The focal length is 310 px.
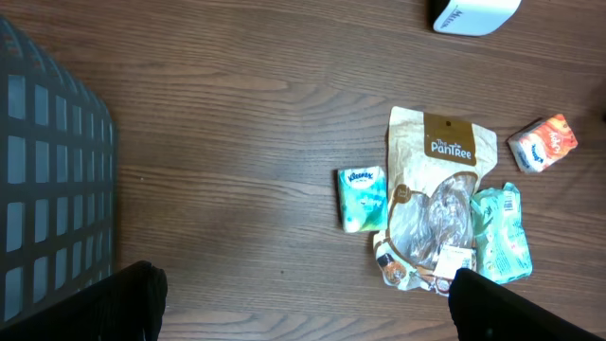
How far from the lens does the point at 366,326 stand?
15.33 inches

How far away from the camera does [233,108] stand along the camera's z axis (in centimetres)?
37.1

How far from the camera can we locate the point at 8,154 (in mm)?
154

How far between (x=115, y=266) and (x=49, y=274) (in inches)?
6.66

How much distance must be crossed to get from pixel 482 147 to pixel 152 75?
42.0 centimetres

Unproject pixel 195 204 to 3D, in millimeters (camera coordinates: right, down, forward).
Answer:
(-129, 38, 362)

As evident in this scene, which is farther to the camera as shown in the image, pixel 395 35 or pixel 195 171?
pixel 395 35

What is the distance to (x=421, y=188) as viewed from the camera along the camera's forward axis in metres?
0.375

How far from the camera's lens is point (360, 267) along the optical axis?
39.0 cm

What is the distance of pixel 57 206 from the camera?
20.0cm

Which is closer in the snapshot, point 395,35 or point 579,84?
point 395,35

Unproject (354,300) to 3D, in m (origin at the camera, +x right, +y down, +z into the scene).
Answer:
(0.063, 0.163, 0.388)

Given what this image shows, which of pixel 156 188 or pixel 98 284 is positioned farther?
pixel 156 188

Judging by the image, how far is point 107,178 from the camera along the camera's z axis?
306 millimetres

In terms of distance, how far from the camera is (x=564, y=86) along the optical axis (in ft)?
1.449

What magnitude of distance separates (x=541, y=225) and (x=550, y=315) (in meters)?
0.462

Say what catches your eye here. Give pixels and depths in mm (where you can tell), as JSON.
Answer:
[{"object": "dark mesh basket", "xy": [52, 189]}, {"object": "green tissue packet", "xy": [361, 198], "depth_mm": 360}, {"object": "teal packet", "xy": [500, 235], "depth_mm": 393}, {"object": "brown pouch", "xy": [443, 180], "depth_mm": 376}, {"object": "small orange packet", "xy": [543, 143], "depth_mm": 402}]

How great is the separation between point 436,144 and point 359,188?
4.61 inches
